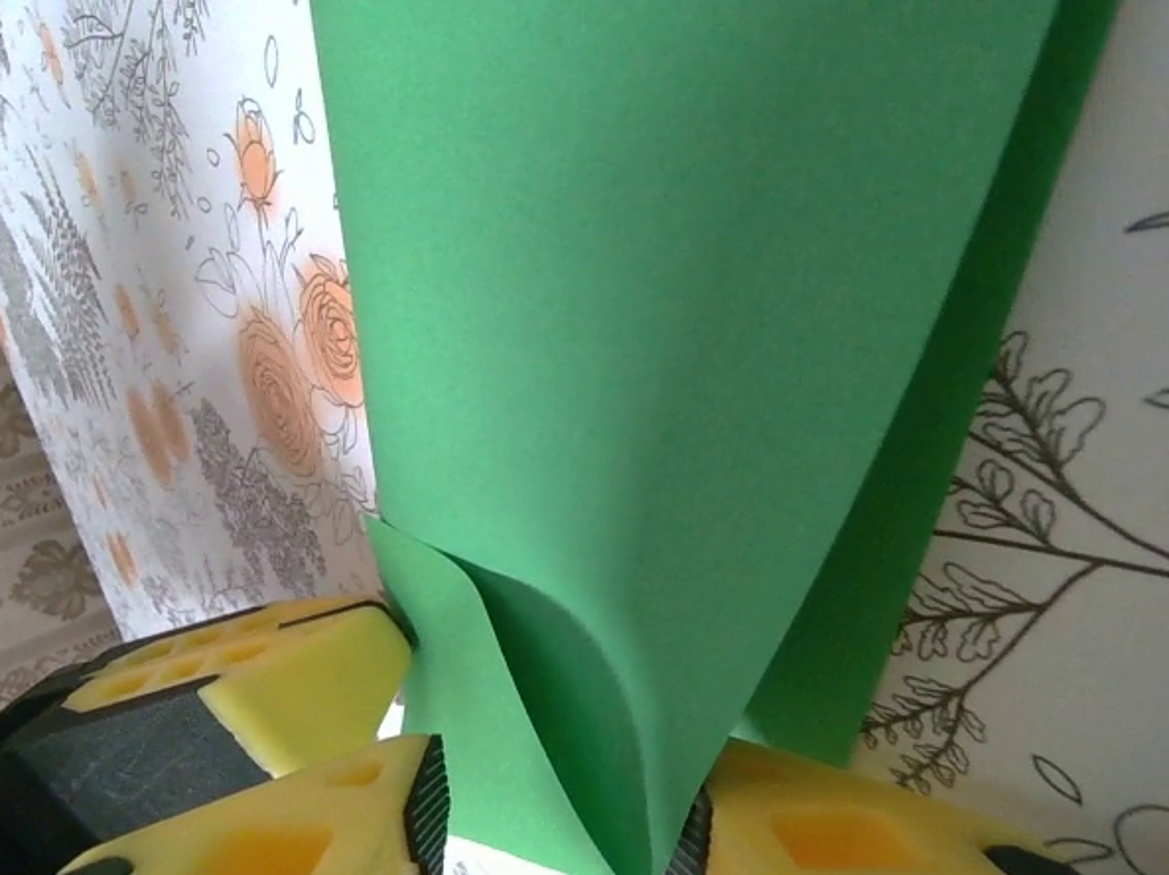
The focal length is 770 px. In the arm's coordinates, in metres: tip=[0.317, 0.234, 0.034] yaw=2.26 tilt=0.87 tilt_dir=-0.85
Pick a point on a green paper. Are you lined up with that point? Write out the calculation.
Green paper: at (659, 237)
Going straight down, the gripper lands at: (636, 709)
Error right in the image ≈ -0.002 m
Error up in the image ≈ 0.061 m
Image right, in the arm's axes = (cos(yaw), sin(yaw)) = (cos(2.26), sin(2.26)) = (-0.636, 0.772)
Image up, in the arm's axes = (-sin(yaw), cos(yaw)) = (-0.772, -0.636)
Move = error right * image right + error up * image up = -0.002 * (-0.636, 0.772) + 0.061 * (-0.772, -0.636) = (-0.046, -0.040) m
Goal = tip + move = (0.317, 0.234) + (-0.046, -0.040) = (0.271, 0.194) m
Length of the move = sqrt((-0.046)^2 + (-0.040)^2) = 0.061 m
Lined up (within 0.02 m)? 0.061 >= 0.02, so no
